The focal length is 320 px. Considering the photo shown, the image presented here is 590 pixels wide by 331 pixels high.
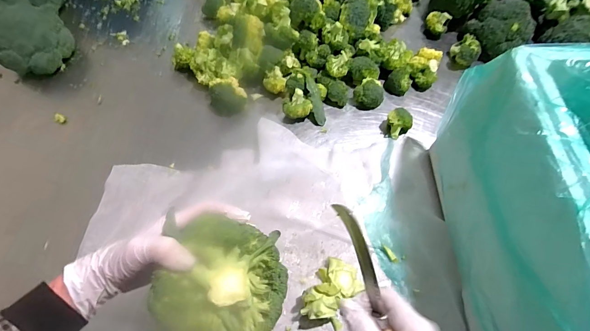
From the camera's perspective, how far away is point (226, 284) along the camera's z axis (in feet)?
1.014

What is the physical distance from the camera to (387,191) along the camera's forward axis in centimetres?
58.0

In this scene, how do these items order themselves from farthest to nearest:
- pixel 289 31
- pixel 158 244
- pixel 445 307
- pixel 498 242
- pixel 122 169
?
1. pixel 289 31
2. pixel 122 169
3. pixel 445 307
4. pixel 498 242
5. pixel 158 244

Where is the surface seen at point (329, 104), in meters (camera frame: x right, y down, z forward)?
(0.071, -0.125, 0.660)

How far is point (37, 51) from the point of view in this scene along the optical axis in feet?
2.000

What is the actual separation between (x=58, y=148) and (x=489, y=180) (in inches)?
27.95

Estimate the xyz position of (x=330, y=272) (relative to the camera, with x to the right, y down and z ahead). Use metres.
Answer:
(0.055, 0.166, 0.500)

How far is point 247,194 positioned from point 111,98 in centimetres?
35.6

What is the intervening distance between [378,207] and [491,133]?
0.725ft

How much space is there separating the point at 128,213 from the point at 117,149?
0.466ft

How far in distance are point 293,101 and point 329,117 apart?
0.082m

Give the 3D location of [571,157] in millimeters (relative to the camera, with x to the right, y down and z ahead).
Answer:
(277, -8, 326)

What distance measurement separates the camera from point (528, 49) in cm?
38.9

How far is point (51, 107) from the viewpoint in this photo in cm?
63.1

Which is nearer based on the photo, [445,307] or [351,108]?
[445,307]

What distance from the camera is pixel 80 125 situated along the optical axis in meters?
0.616

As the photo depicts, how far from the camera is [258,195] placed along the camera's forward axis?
54.0cm

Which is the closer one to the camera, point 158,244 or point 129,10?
point 158,244

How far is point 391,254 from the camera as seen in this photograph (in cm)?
52.5

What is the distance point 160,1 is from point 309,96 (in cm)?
45.0

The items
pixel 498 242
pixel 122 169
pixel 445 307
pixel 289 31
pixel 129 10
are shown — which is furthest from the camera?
pixel 129 10

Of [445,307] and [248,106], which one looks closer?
[445,307]

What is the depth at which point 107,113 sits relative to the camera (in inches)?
24.73
